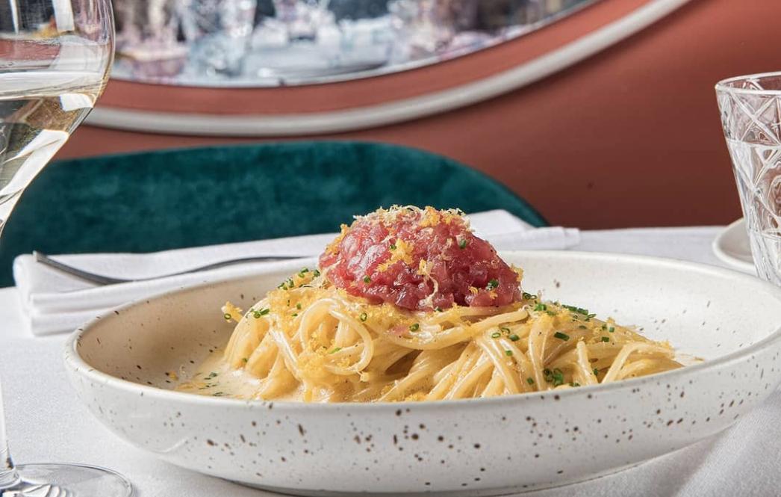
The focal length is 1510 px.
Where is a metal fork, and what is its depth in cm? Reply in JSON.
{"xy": [115, 281], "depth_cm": 64.2}
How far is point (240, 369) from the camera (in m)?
0.51
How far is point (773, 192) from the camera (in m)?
0.51
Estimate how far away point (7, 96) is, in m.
0.41
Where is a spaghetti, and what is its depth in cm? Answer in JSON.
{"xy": [417, 348], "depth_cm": 47.9}
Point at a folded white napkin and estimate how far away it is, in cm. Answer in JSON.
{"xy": [91, 300], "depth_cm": 60.9}
